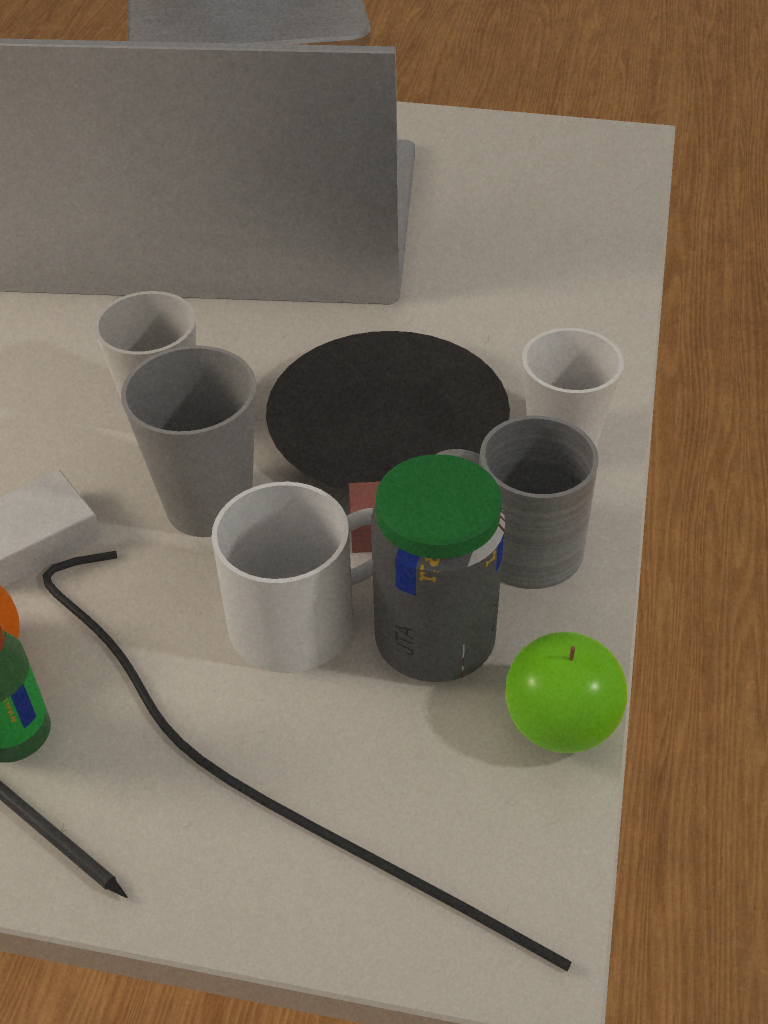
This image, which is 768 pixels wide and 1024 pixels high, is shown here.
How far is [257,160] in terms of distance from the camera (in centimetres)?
89.1

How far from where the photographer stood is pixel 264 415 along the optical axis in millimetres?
906

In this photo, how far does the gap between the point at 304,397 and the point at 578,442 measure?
228 millimetres

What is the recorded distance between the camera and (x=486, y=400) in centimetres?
89.3

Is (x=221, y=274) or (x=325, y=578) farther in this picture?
(x=221, y=274)

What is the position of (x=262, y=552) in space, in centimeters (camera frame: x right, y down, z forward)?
(-7.7, 2.6, 77.5)

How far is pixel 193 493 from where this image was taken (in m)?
0.785

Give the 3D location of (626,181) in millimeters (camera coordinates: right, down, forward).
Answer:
(220, -300, 1114)

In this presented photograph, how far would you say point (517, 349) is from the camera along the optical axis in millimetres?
953

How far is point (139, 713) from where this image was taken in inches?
28.68

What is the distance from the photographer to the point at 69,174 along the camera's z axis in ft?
2.996

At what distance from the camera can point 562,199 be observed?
1095mm

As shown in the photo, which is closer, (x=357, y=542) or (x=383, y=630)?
(x=383, y=630)

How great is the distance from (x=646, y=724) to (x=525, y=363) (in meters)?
1.037

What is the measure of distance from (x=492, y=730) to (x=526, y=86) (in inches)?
101.27

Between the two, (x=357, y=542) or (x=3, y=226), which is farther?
(x=3, y=226)

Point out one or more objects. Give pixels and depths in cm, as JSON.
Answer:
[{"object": "cup", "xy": [201, 455], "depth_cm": 75.6}]

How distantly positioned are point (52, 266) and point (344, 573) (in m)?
0.431
